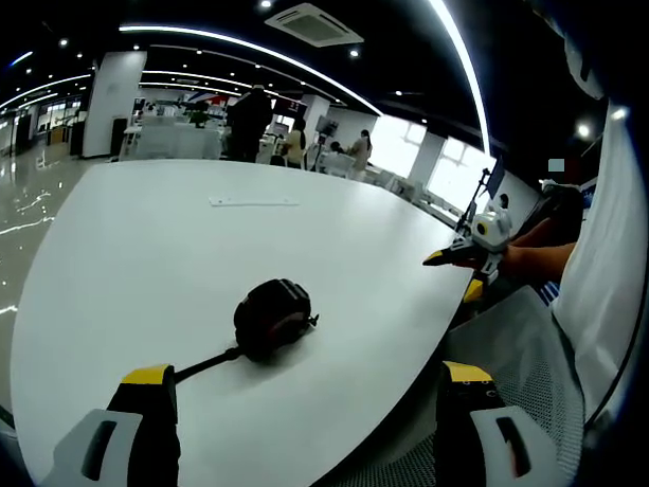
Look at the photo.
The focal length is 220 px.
Query: I need to know: is the spot at pixel (331, 251) over 1 meter from the camera? Return a boolean.
Result: False
Query: The spot at pixel (372, 172) is less than 1.9 meters from camera, true? Return a boolean.
Result: False
Query: Which is the more distant of the spot at pixel (378, 136) and the spot at pixel (212, 367)?
Result: The spot at pixel (378, 136).
